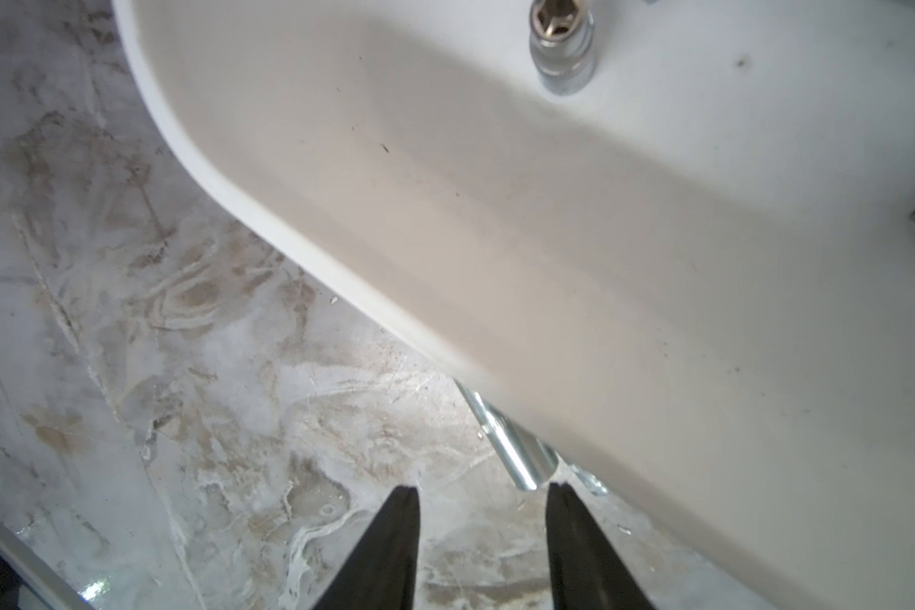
For alignment with the socket @ (507, 443), what lateral step should the arm take?
7 millimetres right

Given the gripper's current pointing direction, how far ahead of the fingertips is the socket @ (507, 443)?
a. 46 millimetres
b. 26 millimetres
b.

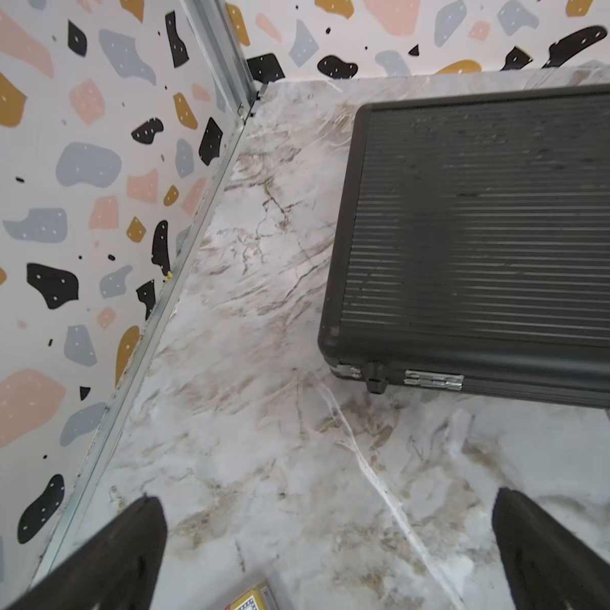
For alignment with the black ribbed case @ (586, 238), what lateral step should the arm take?
a. 145 millimetres right
b. 145 millimetres left
a.

Given the gripper's current pointing direction, how far ahead of the fingertips is the black ribbed case?
a. 1305 millimetres
b. 279 millimetres
c. 129 millimetres
d. 604 millimetres
c.

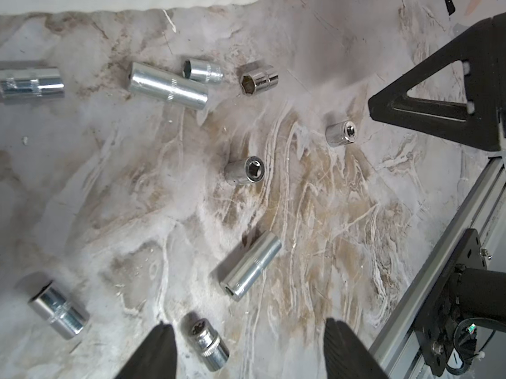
For alignment with the short socket @ (205, 337), what lateral step should the arm take?
a. 27 millimetres right
b. 27 millimetres left
b.

Given the gripper's current pointing direction, how far ahead of the fingertips is the long socket @ (167, 86)?
a. 118 millimetres
b. 13 millimetres
c. 57 millimetres
d. 28 millimetres
a.

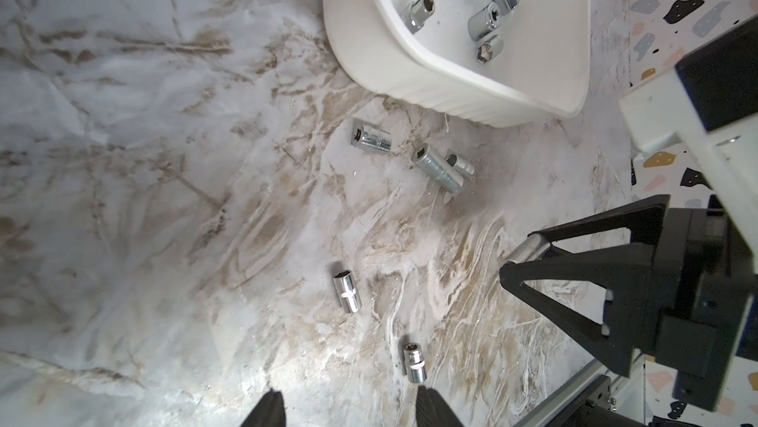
For alignment with the mid socket @ (346, 292), what lateral step should the arm take?
4 millimetres left

Given the gripper's current pointing direction, how far ahead of the fingertips is the knurled socket @ (414, 366)?
a. 165 millimetres
b. 290 millimetres
c. 53 millimetres
d. 93 millimetres
d.

